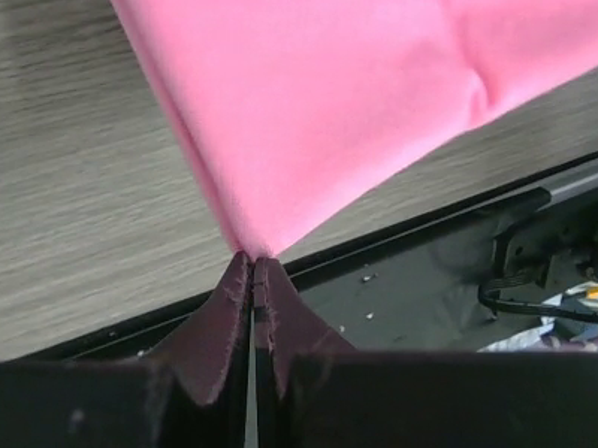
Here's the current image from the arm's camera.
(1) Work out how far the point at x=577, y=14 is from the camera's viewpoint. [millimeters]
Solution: ~219 millimeters.
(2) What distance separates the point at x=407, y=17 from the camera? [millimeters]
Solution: ~216 millimeters.
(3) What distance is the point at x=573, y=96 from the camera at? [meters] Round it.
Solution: ~0.33 meters.
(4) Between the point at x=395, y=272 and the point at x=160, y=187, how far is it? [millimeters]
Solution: ~146 millimeters.
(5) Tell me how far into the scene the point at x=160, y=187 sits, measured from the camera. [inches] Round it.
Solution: ~9 inches.
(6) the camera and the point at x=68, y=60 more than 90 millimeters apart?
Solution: Yes.
